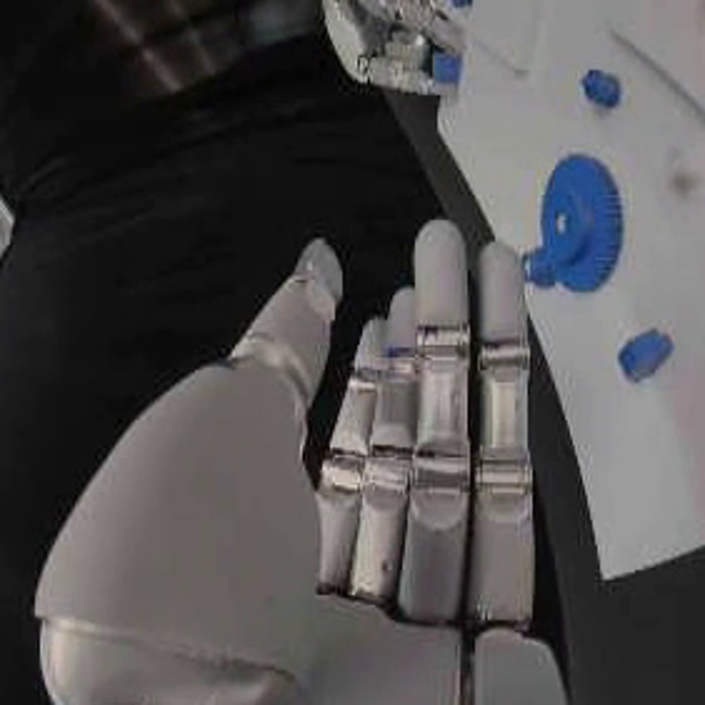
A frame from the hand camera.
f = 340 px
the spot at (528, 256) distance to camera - 0.189 m.
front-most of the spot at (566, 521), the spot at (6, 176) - The spot at (566, 521).
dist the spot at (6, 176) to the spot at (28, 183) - 0.123 m.
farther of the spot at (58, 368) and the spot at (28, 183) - The spot at (28, 183).
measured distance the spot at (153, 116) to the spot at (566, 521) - 1.566 m.
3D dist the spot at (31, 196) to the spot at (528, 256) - 1.889 m.
